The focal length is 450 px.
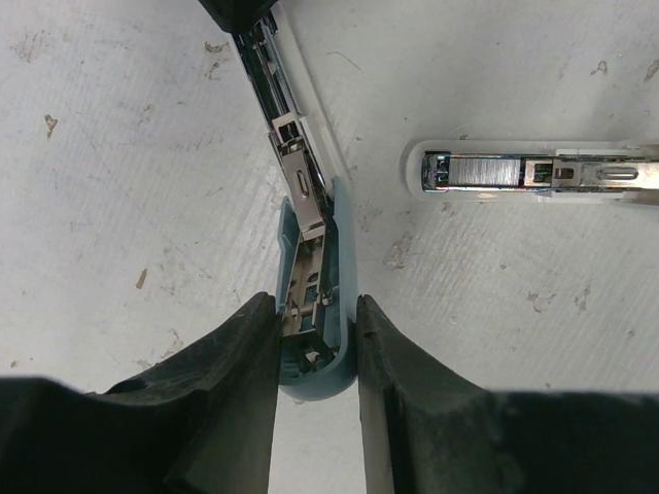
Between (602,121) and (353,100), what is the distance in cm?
12.2

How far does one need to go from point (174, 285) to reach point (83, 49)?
128 mm

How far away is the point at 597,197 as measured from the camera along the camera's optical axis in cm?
19.5

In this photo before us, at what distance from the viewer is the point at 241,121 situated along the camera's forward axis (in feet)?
0.741

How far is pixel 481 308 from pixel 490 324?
1.1 centimetres

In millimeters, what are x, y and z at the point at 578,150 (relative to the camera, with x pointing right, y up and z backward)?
(108, 42, -193)

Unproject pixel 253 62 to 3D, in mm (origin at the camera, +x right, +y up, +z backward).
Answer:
(-33, 81, -196)

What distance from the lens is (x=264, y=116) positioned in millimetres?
223

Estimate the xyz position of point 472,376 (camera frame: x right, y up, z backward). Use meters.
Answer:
(0.079, -0.072, -0.245)

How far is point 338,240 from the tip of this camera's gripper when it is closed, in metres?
0.035

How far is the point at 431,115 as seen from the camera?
220 millimetres

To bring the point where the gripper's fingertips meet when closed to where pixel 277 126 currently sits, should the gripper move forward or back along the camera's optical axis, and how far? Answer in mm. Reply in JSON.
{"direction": "forward", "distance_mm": 53}

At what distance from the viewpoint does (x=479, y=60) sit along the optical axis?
0.214m

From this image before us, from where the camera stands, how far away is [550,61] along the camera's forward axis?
212 millimetres

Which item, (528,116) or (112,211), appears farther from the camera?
(112,211)

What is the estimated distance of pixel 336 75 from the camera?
21.9cm

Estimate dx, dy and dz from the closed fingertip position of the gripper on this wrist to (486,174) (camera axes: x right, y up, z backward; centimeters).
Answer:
(7.5, 5.1, -5.1)

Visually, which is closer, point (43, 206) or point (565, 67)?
point (565, 67)

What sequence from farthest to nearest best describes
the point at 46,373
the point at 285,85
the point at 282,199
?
the point at 46,373 > the point at 282,199 > the point at 285,85

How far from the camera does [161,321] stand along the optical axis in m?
0.249

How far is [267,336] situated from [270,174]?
5.57 inches

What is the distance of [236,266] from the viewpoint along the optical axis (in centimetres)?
24.1

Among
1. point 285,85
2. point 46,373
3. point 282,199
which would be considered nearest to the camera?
point 285,85

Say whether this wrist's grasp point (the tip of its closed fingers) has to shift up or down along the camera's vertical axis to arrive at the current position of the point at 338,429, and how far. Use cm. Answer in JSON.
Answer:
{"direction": "down", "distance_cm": 8.6}

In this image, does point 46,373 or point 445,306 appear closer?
point 445,306

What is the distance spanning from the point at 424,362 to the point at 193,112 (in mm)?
188

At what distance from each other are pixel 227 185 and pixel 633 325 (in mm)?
228
